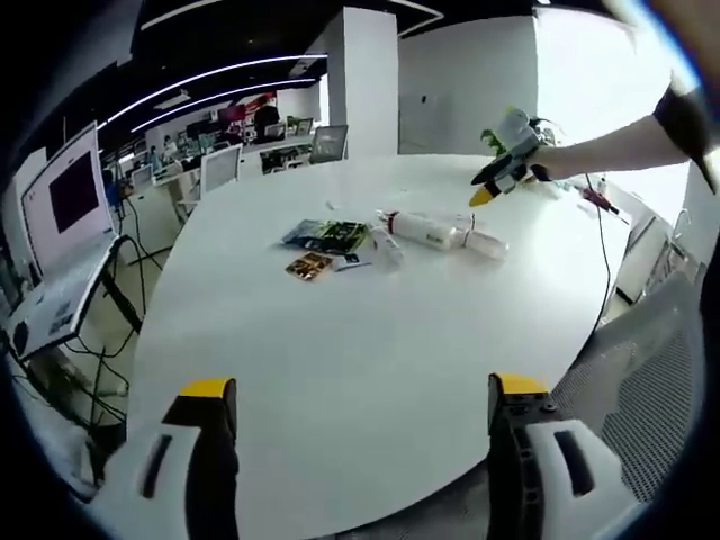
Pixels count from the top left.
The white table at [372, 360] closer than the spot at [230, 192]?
Yes
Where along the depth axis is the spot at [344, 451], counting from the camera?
16.6 cm
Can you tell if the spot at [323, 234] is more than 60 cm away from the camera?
No
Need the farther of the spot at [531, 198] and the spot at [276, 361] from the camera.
The spot at [531, 198]
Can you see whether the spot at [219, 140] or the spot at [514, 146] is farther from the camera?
The spot at [219, 140]
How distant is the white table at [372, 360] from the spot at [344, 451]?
10.6 cm
